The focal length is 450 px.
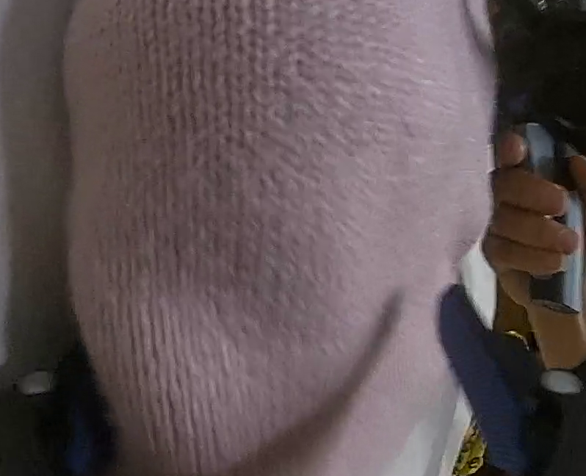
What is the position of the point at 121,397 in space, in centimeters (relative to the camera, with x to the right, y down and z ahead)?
(-3.1, 3.0, 7.6)

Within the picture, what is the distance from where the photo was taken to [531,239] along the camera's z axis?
241 millimetres

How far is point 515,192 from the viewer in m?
0.236

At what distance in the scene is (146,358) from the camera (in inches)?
2.91

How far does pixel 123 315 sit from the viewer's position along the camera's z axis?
0.073 metres

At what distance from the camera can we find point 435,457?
325 millimetres

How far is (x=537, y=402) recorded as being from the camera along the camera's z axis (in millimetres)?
75

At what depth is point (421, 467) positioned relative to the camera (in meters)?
0.294

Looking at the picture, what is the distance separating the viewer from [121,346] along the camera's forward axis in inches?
2.89

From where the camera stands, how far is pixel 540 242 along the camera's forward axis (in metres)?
0.239
